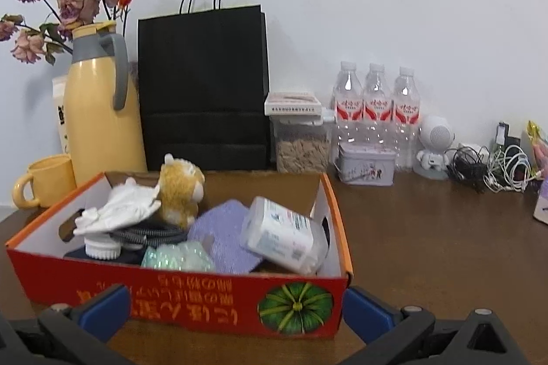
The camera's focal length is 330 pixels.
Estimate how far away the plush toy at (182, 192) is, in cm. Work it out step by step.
Real size: about 5.4 cm
Edges: (159, 185), (201, 199)
Size in pixels = sqrt((201 - 159)^2 + (199 - 185)^2) = 44 px
Distance from the camera = focal length * real size / size in pixels = 330 * 5.4 / 44 = 40.5 cm
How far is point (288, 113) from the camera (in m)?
0.526
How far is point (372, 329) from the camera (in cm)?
10.3
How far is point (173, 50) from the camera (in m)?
0.561
